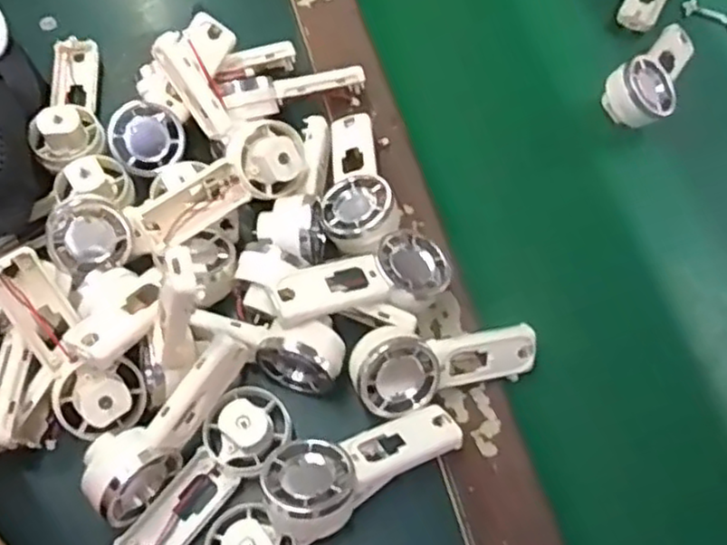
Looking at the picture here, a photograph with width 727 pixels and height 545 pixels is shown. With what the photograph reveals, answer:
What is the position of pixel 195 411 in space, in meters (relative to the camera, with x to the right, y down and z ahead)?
(-0.078, 0.064, 0.325)

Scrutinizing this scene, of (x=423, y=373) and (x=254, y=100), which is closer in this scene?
(x=423, y=373)

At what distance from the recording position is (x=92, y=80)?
0.432m

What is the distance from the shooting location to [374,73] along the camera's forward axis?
1.468 feet

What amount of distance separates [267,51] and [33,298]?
197mm

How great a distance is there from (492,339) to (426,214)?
9.5 centimetres

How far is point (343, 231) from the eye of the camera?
359 mm

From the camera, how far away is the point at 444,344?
33.9cm

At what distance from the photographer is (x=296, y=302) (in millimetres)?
322

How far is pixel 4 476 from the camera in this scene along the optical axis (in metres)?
0.338

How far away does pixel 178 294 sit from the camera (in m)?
0.280

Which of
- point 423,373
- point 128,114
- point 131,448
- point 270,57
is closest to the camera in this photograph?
point 131,448

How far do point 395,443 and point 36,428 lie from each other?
172 millimetres

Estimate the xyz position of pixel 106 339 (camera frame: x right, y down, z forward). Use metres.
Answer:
(-0.112, 0.029, 0.308)

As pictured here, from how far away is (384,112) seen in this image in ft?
1.420

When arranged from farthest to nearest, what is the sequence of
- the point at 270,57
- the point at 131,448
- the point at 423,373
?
the point at 270,57, the point at 423,373, the point at 131,448

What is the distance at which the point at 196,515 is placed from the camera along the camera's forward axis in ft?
1.046

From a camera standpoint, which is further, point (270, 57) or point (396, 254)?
point (270, 57)

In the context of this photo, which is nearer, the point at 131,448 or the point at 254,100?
the point at 131,448

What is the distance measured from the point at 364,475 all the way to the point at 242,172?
161mm

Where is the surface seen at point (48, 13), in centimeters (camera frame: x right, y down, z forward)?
(-20.4, -16.8, 46.0)

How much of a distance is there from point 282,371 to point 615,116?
0.258 metres
